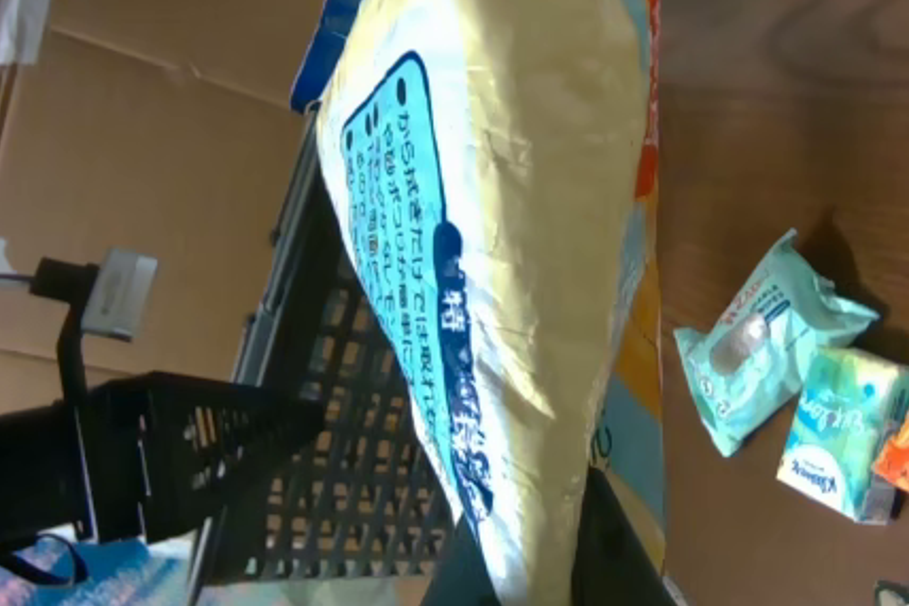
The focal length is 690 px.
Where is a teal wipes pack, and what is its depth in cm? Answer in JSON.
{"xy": [789, 320], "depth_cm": 36.9}
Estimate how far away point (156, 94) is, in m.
0.789
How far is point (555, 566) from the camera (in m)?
0.065
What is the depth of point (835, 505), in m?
0.319
